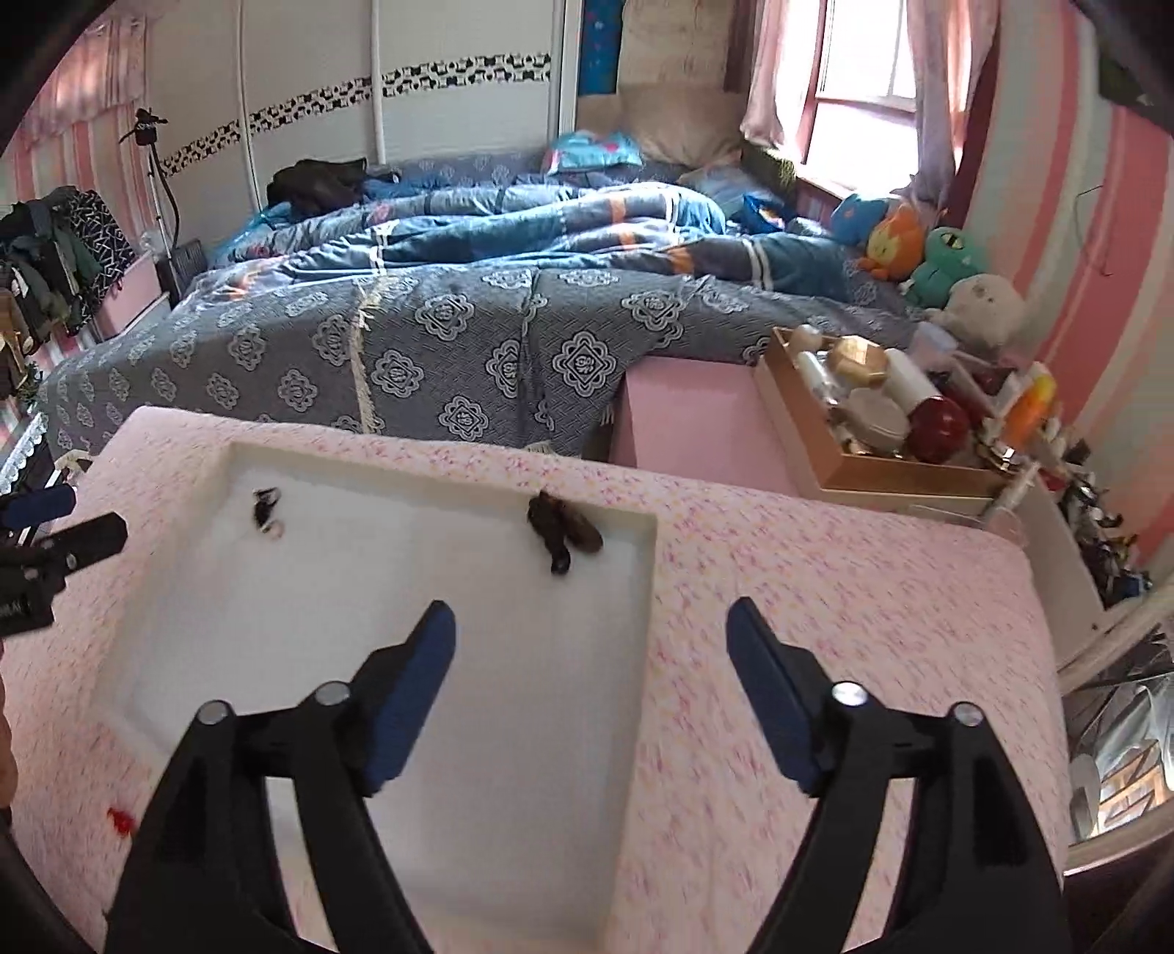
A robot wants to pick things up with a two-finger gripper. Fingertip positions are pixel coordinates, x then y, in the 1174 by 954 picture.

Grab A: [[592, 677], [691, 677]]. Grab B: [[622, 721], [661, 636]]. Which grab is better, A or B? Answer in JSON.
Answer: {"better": "A", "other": "slips"}

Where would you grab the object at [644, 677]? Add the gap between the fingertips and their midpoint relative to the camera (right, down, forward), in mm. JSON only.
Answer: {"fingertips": [[616, 693], [667, 700]], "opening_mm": 27, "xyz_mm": [28, 111, 214]}

